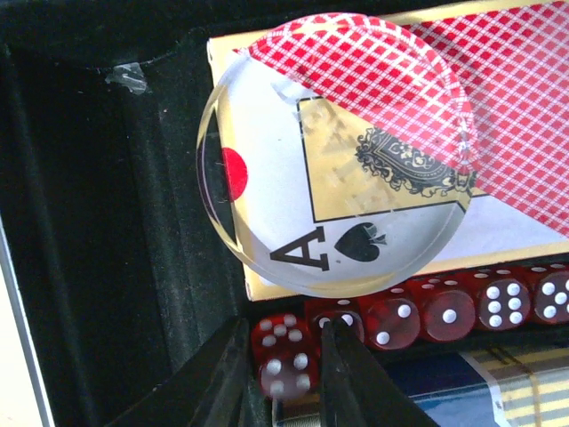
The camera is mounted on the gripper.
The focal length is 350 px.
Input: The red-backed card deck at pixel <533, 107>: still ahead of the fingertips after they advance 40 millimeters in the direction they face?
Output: nope
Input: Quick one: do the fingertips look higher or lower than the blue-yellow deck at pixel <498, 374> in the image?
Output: higher
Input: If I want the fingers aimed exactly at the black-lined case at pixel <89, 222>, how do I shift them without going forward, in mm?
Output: 55 to the left, 26 up
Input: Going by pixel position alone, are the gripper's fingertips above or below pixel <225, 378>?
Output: above
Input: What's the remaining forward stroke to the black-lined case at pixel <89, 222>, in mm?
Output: 12
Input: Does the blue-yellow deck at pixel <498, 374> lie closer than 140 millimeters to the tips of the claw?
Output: yep
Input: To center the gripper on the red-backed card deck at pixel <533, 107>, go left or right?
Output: right
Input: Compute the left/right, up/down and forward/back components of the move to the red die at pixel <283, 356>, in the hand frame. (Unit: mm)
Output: 2 to the left, 3 down, 6 back
